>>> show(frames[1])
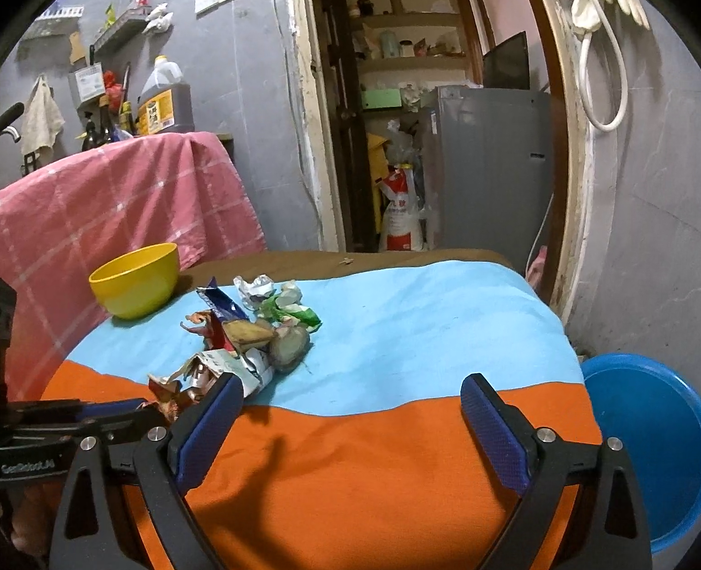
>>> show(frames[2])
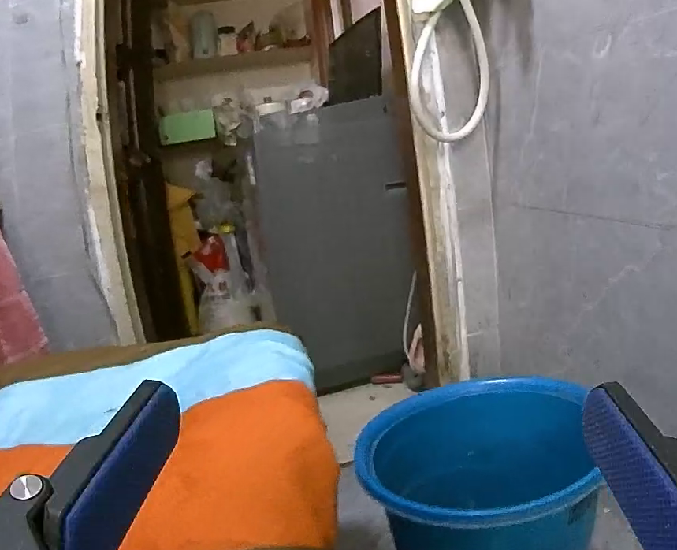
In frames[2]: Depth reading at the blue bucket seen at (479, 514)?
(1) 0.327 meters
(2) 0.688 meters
1
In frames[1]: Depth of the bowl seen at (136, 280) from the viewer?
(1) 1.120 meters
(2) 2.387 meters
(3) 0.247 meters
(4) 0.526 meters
3
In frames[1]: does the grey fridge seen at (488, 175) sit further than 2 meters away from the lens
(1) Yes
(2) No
2
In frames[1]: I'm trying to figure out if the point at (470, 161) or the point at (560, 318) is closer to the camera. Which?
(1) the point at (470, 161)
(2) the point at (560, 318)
2
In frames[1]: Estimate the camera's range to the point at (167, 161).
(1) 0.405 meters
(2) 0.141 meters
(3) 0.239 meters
1
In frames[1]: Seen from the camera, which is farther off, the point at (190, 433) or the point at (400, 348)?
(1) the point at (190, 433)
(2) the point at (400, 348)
2
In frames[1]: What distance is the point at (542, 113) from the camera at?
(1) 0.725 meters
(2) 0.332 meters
1
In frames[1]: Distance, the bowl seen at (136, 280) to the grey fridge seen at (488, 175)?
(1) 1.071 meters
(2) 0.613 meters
1
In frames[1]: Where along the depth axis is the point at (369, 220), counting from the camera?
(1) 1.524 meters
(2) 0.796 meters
1
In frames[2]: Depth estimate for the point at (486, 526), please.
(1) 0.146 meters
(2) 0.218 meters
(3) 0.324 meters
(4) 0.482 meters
3
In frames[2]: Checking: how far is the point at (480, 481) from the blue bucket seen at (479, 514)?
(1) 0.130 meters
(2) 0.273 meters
2
